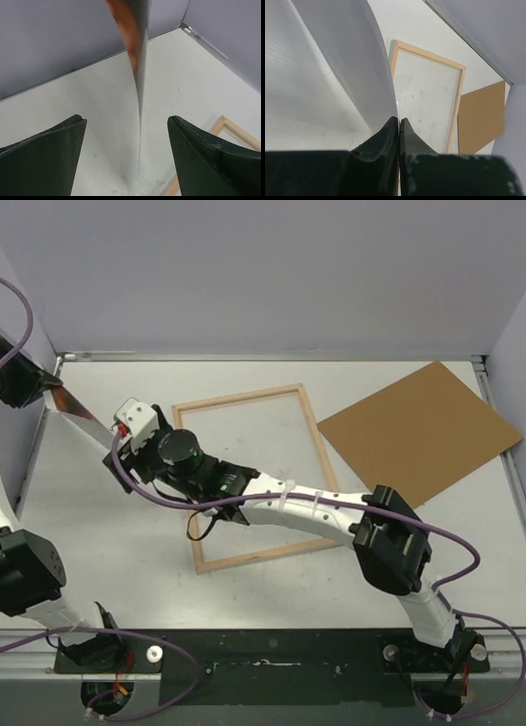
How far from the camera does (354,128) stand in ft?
1.545

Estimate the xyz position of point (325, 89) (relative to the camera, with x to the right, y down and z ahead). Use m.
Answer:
(-0.161, -0.020, 0.420)

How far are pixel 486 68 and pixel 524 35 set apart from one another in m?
0.242

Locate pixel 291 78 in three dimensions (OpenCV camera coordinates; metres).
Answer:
(-0.217, -0.041, 0.380)

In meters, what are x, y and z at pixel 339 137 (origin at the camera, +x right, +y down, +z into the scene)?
(-0.140, 0.101, 0.453)

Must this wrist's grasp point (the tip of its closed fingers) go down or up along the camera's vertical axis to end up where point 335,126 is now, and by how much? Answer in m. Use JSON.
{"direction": "down", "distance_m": 0.051}

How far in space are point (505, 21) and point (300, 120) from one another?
643 mm

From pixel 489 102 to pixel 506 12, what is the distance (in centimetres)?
45.6

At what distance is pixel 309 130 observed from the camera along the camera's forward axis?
0.413 metres

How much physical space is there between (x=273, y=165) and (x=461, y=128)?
0.777m

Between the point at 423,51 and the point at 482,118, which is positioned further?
the point at 482,118

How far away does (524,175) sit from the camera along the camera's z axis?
82.2cm

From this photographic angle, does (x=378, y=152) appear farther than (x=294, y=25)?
No

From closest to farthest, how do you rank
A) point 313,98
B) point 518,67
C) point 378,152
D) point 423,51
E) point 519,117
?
point 378,152 → point 313,98 → point 423,51 → point 518,67 → point 519,117

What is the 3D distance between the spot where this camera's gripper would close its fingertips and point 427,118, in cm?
48.3

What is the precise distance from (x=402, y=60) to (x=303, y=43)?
10.18 inches

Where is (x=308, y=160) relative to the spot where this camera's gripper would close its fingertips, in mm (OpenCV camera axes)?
(-20, -7, -116)

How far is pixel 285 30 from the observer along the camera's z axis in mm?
365

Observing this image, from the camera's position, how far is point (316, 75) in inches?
15.98

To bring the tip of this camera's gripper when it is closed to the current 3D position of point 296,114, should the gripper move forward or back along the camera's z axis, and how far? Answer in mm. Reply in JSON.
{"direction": "forward", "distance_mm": 245}

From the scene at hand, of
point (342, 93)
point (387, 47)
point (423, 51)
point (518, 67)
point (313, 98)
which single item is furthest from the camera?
point (518, 67)

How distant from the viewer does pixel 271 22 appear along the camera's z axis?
35.2 centimetres

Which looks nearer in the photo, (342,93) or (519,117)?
(342,93)

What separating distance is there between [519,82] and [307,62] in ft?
3.381

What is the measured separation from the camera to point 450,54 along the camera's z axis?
64.2 cm

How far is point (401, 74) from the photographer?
53.2 centimetres

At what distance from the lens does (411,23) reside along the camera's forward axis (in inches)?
20.80
